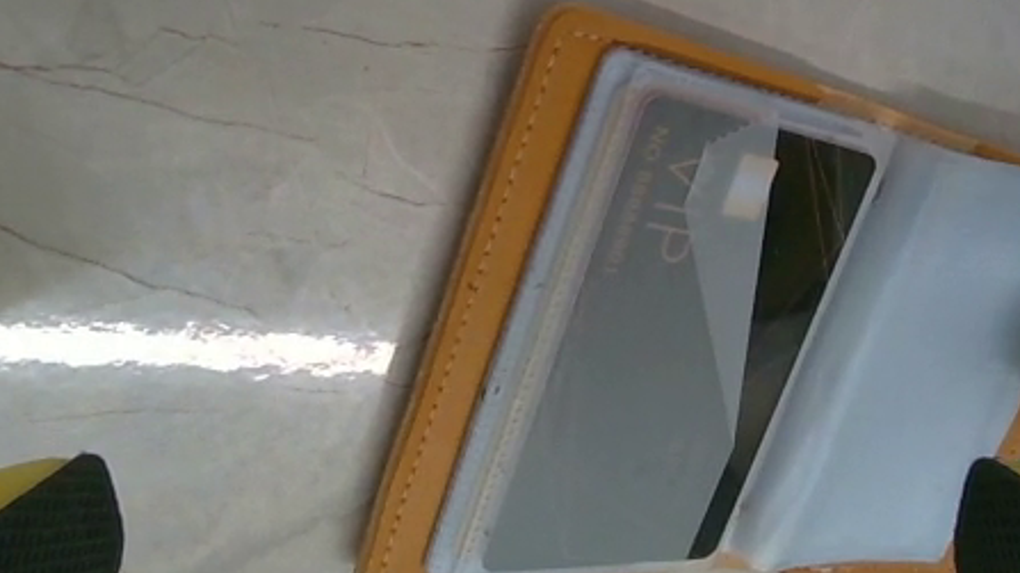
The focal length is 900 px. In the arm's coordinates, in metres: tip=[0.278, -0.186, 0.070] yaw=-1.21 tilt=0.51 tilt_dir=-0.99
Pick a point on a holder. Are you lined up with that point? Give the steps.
Holder: at (498, 304)
Going straight down, the gripper lands at: (370, 299)
Offset right in the picture ≈ 0.018 m
Offset up in the picture ≈ -0.003 m
Picture right, in the arm's axes = (cos(yaw), sin(yaw)) = (cos(-1.21), sin(-1.21)) = (0.353, -0.936)
Picture up, in the arm's axes = (-sin(yaw), cos(yaw)) = (0.936, 0.353)
Move = offset right * picture right + offset up * picture up = 0.018 * (0.353, -0.936) + (-0.003) * (0.936, 0.353) = (0.004, -0.018) m
Goal = tip + move = (0.278, -0.186) + (0.004, -0.018) = (0.282, -0.204) m
Length of the move = sqrt(0.004^2 + (-0.018)^2) = 0.018 m
Lined up (within 0.02 m)? 0.018 < 0.02, so yes
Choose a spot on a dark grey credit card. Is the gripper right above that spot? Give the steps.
Dark grey credit card: at (614, 396)
Going straight down, the gripper lands at: (370, 299)
Offset right in the picture ≈ 0.037 m
Offset up in the picture ≈ -0.023 m
Picture right, in the arm's axes = (cos(yaw), sin(yaw)) = (cos(-1.21), sin(-1.21)) = (0.353, -0.936)
Picture up, in the arm's axes = (-sin(yaw), cos(yaw)) = (0.936, 0.353)
Move = offset right * picture right + offset up * picture up = 0.037 * (0.353, -0.936) + (-0.023) * (0.936, 0.353) = (-0.008, -0.043) m
Goal = tip + move = (0.278, -0.186) + (-0.008, -0.043) = (0.270, -0.229) m
Length of the move = sqrt((-0.008)^2 + (-0.043)^2) = 0.044 m
Lined up (within 0.02 m)? 0.044 >= 0.02, so no
